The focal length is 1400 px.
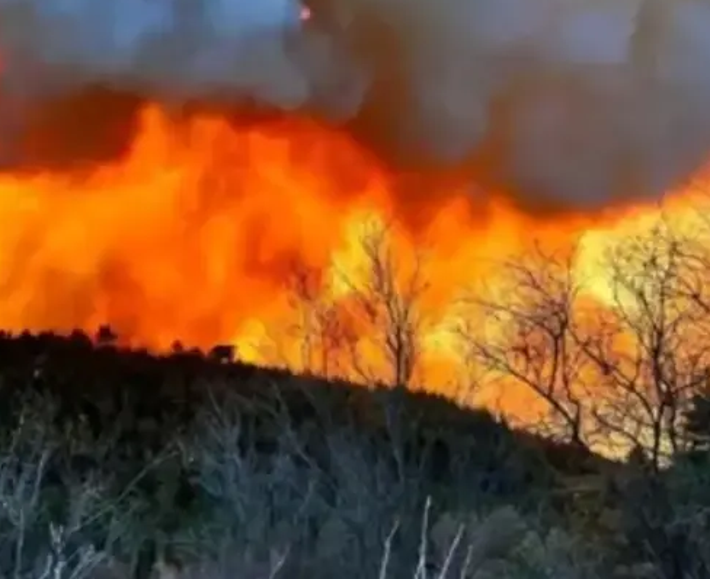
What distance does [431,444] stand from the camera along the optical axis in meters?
29.8

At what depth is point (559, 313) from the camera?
24.3 m

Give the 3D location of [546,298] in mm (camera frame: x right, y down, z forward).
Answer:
(3406, 168, 25063)

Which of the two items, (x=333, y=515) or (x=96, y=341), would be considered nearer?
(x=333, y=515)

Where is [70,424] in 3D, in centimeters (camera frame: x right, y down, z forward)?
(-635, 300, 3133)

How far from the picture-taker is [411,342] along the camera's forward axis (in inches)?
1206

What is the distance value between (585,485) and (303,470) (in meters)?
8.78

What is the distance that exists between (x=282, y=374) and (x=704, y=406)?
15.0m

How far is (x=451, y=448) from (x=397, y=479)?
108 inches

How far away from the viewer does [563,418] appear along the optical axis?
23.6m

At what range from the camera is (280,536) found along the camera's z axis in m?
26.6

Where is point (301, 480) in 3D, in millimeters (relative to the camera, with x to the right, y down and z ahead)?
(-1099, 3956, 29108)

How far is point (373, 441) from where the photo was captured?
30.1 meters

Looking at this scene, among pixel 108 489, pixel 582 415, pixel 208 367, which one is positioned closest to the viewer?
pixel 582 415

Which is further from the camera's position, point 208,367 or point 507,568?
point 208,367

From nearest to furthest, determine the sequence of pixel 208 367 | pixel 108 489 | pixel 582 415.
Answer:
1. pixel 582 415
2. pixel 108 489
3. pixel 208 367

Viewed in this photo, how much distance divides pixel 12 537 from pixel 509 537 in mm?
9193

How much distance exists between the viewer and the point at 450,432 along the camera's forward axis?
30.1 metres

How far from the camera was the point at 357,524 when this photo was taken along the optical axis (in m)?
26.1

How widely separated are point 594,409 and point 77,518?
27.0ft

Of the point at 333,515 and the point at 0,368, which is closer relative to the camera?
the point at 333,515

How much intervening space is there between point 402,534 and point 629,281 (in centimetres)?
671

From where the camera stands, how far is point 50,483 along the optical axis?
29034 millimetres
